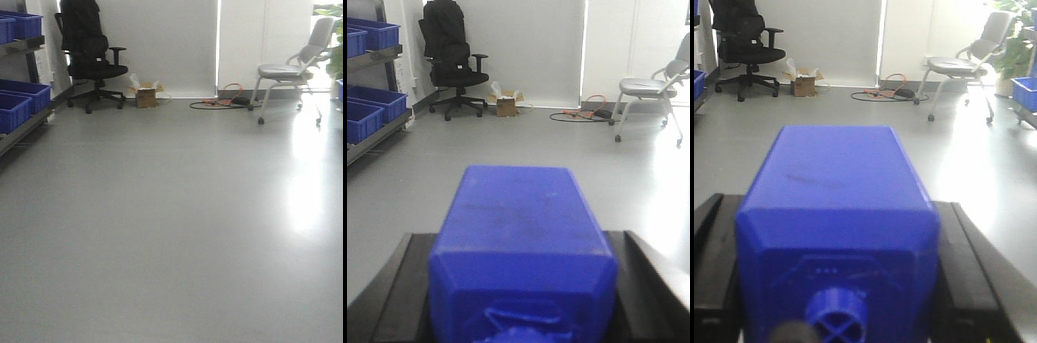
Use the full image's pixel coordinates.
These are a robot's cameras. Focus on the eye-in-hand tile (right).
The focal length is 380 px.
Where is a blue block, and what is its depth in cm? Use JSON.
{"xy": [834, 167], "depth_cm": 9.5}
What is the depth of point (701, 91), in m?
2.689
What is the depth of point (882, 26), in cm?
366.2
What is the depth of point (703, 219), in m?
0.093
